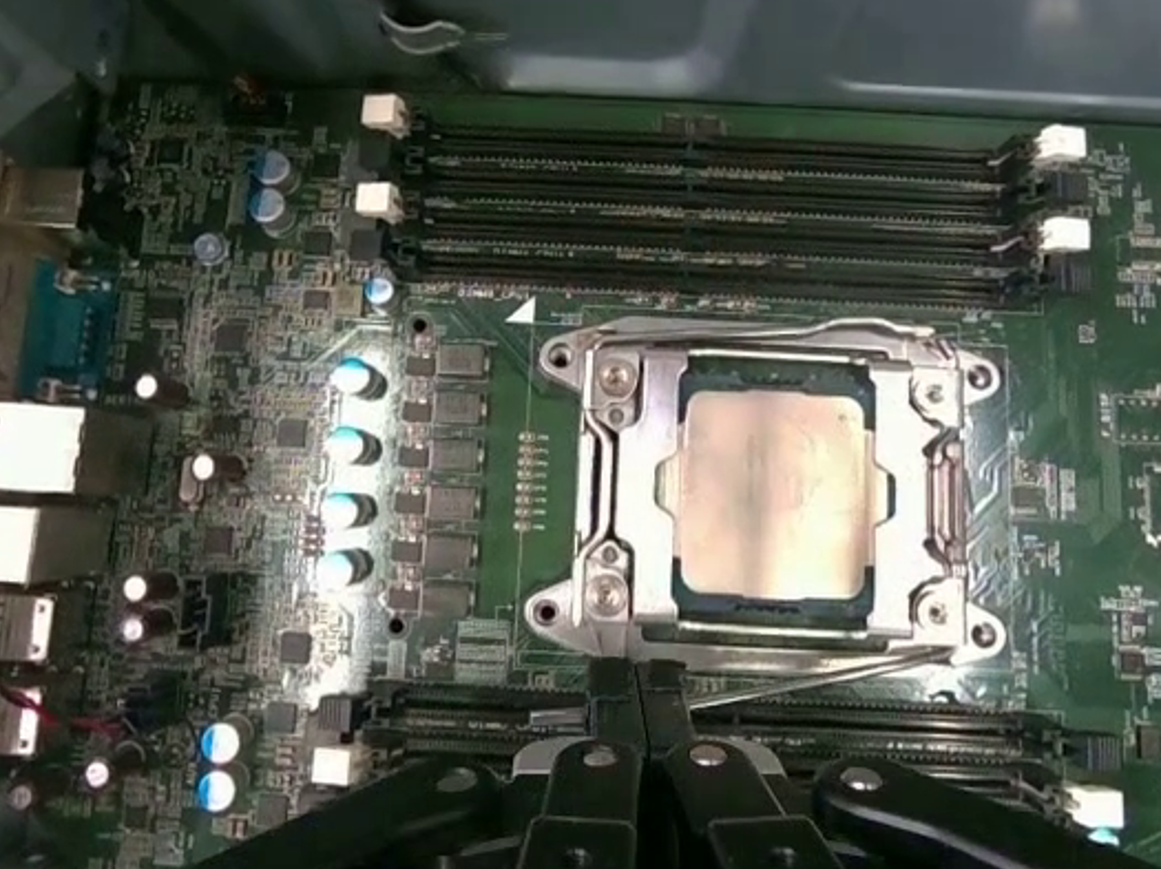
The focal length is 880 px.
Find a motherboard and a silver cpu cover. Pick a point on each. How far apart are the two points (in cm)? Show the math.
Motherboard: pixel (410, 341), depth ≈ 19.8 cm
Silver cpu cover: pixel (772, 518), depth ≈ 18.4 cm
Offset in the image plane ≈ 8.7 cm
Depth offset = 19.8 - 18.4 = 1.4 cm
Total distance = √(offset in the image plane² + depth offset²) = √(8.7² + 1.4²) = 8.8 cm
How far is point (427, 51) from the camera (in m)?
0.192
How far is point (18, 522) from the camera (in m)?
0.164
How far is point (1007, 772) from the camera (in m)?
0.178
